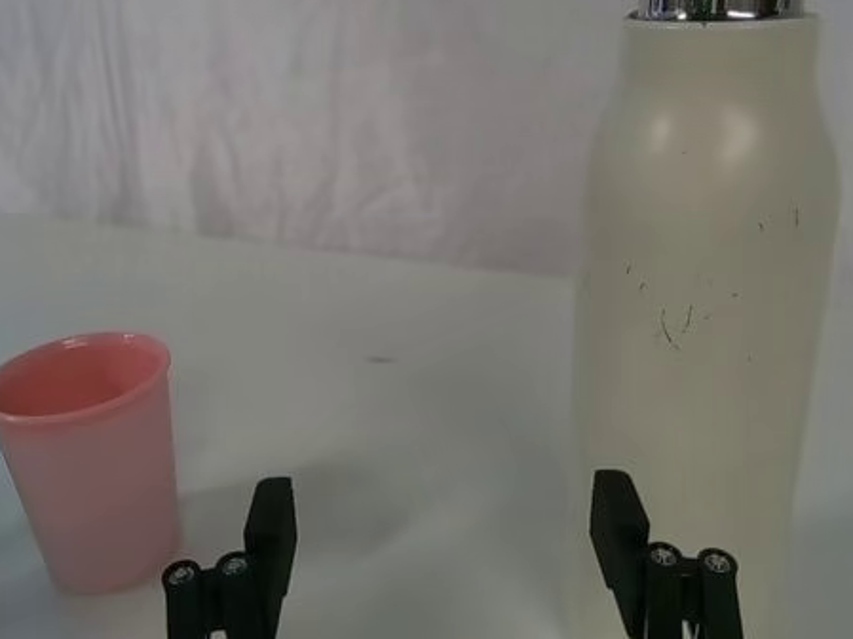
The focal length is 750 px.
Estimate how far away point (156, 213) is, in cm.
77.0
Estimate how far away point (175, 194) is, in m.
0.751
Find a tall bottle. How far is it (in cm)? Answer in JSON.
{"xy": [715, 175], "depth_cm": 16.0}
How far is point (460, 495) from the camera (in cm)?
33.0
